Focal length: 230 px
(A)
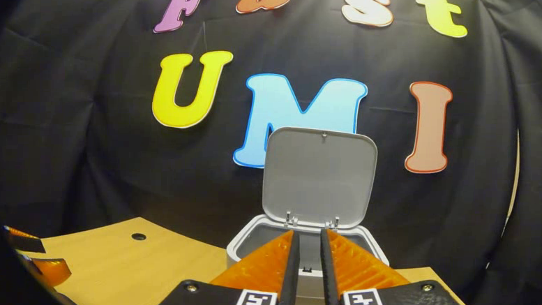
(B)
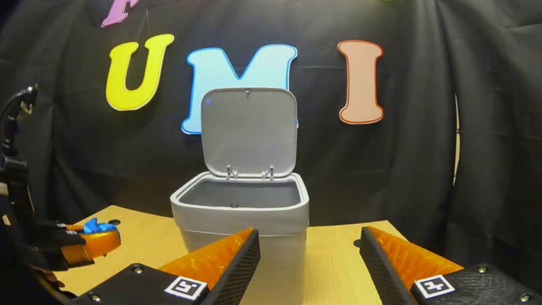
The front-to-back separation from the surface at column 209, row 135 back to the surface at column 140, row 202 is 30cm.
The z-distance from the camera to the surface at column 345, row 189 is 69cm.
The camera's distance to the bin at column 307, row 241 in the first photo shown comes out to 39cm.
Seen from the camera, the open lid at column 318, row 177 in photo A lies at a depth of 37cm.
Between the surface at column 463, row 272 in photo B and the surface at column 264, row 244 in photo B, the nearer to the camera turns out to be the surface at column 463, row 272 in photo B.
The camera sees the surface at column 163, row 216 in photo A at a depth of 76cm.
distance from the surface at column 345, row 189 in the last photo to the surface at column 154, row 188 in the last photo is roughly 66cm
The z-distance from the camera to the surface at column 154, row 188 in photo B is 72cm.
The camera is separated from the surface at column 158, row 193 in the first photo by 73cm.
